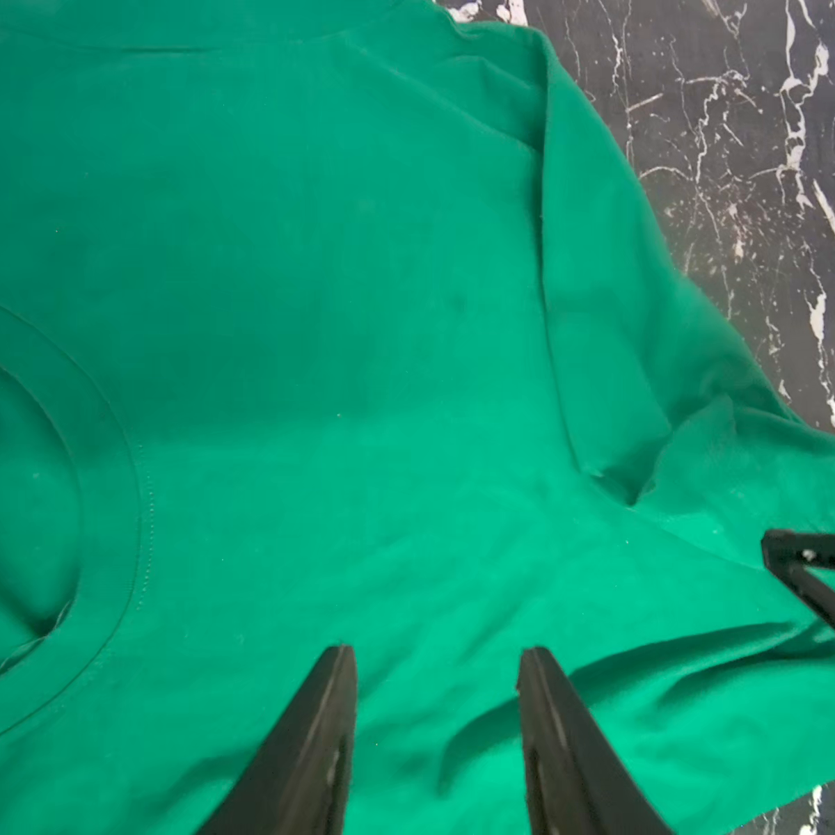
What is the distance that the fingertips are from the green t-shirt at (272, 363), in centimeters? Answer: 14.8 centimeters
